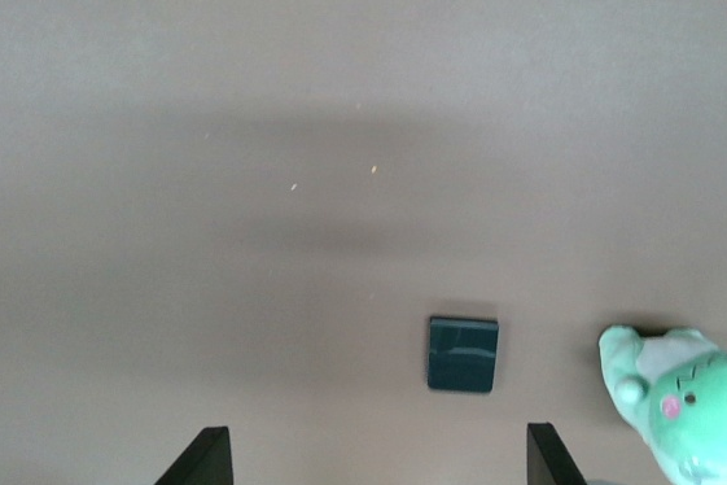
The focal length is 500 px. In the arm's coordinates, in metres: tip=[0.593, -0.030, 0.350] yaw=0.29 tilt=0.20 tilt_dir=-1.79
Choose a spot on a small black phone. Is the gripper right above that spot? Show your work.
Small black phone: at (461, 355)
Going straight down, the gripper lands at: (432, 210)
Error right in the image ≈ 0.031 m
Error up in the image ≈ -0.153 m
Image right, in the arm's axes = (cos(yaw), sin(yaw)) = (cos(0.29), sin(0.29)) = (0.958, 0.286)
Image up, in the arm's axes = (-sin(yaw), cos(yaw)) = (-0.286, 0.958)
Move = error right × image right + error up × image up = 0.031 × (0.958, 0.286) + (-0.153) × (-0.286, 0.958) = (0.073, -0.138) m
Target = tip + move = (0.593, -0.030) + (0.073, -0.138) = (0.666, -0.168) m
Length of the move = √(0.073² + (-0.138)²) = 0.156 m
Lined up (within 0.02 m)? 0.156 ≥ 0.02, so no
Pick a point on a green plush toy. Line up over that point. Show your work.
Green plush toy: at (706, 419)
Going straight down, the gripper lands at: (432, 210)
Error right in the image ≈ 0.208 m
Error up in the image ≈ -0.119 m
Image right, in the arm's axes = (cos(yaw), sin(yaw)) = (cos(0.29), sin(0.29)) = (0.958, 0.286)
Image up, in the arm's axes = (-sin(yaw), cos(yaw)) = (-0.286, 0.958)
Move = error right × image right + error up × image up = 0.208 × (0.958, 0.286) + (-0.119) × (-0.286, 0.958) = (0.233, -0.055) m
Target = tip + move = (0.593, -0.030) + (0.233, -0.055) = (0.826, -0.085) m
Length of the move = √(0.233² + (-0.055)²) = 0.239 m
Already lined up (within 0.02 m)? 0.239 ≥ 0.02, so no
